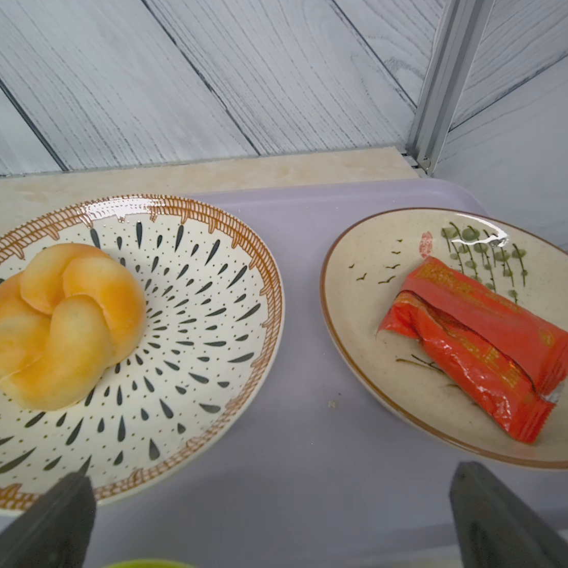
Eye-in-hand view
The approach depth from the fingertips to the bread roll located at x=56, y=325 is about 82 millimetres.
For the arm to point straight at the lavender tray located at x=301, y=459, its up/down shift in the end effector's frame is 62 millimetres down.
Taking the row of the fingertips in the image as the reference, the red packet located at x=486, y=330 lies above it.
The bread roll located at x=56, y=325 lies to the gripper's left.
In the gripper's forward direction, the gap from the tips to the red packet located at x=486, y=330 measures 91 millimetres.
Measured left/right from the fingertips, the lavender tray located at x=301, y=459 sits 21 millimetres to the right.
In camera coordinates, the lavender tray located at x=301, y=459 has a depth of 171 millimetres.
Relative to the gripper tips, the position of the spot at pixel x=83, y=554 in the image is lower.
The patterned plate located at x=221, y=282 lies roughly 141 millimetres from the fingertips.
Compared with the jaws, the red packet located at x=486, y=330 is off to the right.
